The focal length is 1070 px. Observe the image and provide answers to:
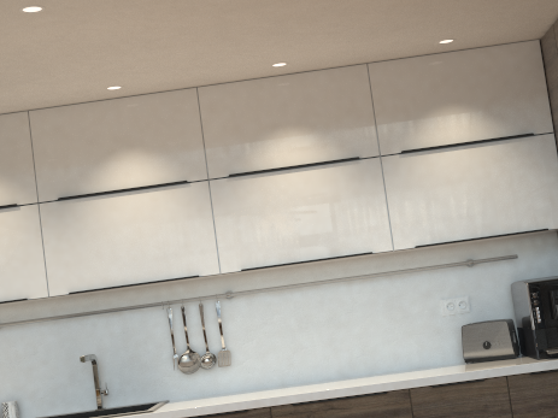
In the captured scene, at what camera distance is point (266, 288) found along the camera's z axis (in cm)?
553

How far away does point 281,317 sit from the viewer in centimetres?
556

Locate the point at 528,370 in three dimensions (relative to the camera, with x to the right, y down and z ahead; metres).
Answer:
(1.14, 0.74, 4.88)

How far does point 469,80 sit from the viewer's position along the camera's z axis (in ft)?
17.4

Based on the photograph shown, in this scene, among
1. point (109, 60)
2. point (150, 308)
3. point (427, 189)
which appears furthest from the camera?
point (150, 308)

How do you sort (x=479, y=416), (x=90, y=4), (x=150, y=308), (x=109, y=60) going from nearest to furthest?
(x=90, y=4) < (x=109, y=60) < (x=479, y=416) < (x=150, y=308)

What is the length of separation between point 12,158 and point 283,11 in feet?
6.16

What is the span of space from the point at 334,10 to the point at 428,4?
1.32 ft

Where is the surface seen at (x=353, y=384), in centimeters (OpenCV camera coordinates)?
(35, 82, 501)

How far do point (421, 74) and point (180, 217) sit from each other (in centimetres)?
139

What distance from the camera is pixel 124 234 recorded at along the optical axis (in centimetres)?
531

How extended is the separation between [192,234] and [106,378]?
3.07 ft

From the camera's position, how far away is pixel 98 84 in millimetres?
5032

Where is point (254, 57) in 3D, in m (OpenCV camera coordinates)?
(-0.11, -0.69, 4.89)

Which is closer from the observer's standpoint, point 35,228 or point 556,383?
point 556,383

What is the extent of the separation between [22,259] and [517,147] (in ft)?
8.25

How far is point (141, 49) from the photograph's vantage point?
14.7 ft

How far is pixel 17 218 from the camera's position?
5.34 m

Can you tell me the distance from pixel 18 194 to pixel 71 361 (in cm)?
93

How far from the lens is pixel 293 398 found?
4.93 meters

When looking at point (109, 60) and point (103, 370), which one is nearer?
point (109, 60)

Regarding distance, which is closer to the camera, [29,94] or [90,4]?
[90,4]

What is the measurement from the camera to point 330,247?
5256mm
